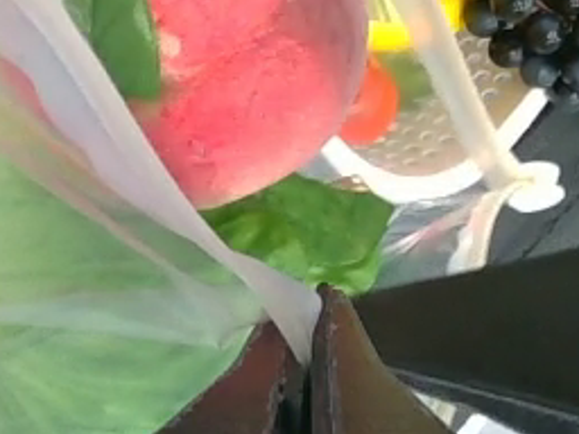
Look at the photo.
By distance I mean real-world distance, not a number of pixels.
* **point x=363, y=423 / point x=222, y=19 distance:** 8.5 centimetres.
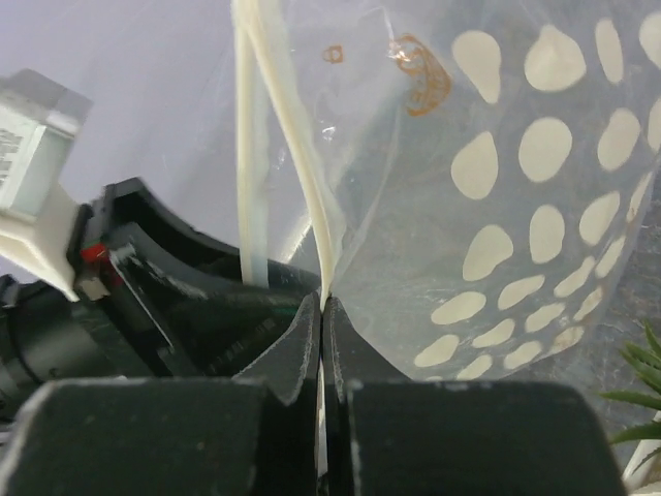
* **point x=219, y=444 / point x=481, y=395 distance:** 2.1 centimetres.
